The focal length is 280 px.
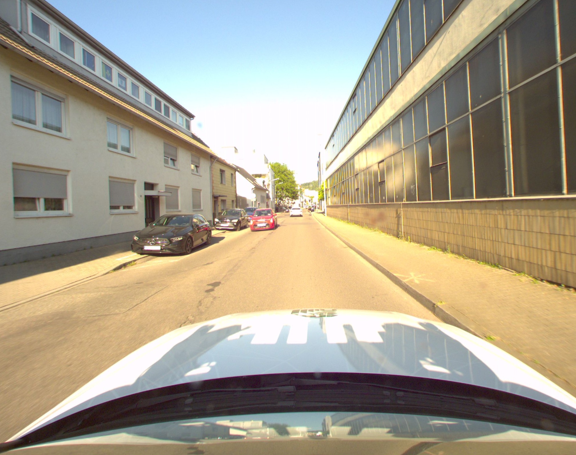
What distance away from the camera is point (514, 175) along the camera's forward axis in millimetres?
4725

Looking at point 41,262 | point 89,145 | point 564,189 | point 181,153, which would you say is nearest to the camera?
point 564,189

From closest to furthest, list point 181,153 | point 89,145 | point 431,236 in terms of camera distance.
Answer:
1. point 431,236
2. point 89,145
3. point 181,153

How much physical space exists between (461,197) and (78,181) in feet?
42.5

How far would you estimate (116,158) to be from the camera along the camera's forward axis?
13151 mm

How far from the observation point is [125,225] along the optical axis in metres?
13.9

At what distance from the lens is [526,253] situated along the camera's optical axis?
4.42 m

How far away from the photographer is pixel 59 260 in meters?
9.22

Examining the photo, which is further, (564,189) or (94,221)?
(94,221)

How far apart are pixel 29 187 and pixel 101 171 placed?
9.92 feet

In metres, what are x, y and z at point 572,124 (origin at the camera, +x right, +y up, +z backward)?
(4.03, 1.42, -3.51)

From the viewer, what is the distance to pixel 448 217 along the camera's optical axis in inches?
264

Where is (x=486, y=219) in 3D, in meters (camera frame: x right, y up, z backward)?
(4.05, 0.15, -5.34)

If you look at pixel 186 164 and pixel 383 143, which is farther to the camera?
pixel 186 164

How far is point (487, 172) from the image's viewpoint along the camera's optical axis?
5319mm

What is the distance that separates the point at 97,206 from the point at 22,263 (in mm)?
3948

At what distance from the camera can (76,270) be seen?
26.0 feet

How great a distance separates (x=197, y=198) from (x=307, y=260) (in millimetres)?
16746

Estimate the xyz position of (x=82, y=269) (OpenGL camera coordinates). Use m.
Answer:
(-5.40, -1.05, -8.01)

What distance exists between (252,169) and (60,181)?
49059mm

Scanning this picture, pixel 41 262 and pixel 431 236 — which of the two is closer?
pixel 431 236

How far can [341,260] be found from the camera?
25.2 feet

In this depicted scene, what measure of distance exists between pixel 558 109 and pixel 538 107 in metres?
0.30
